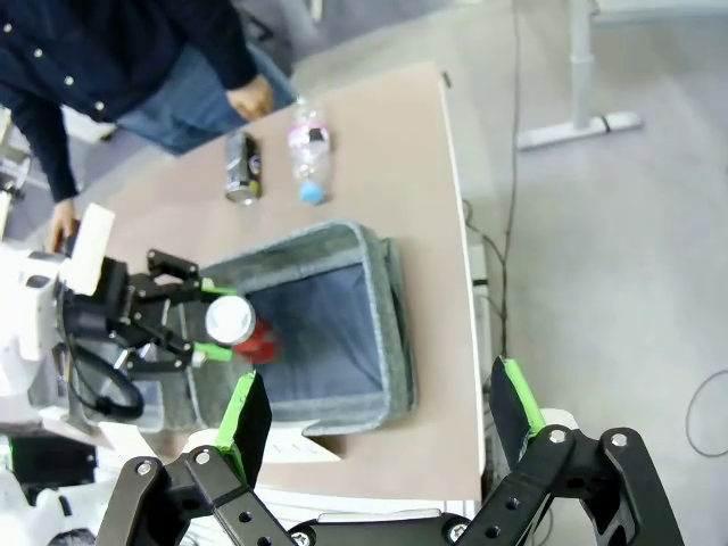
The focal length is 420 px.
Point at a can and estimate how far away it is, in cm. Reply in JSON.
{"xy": [243, 188], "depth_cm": 61.0}
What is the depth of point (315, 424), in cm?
44.3
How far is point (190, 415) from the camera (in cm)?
59.2
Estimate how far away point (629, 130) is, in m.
1.178
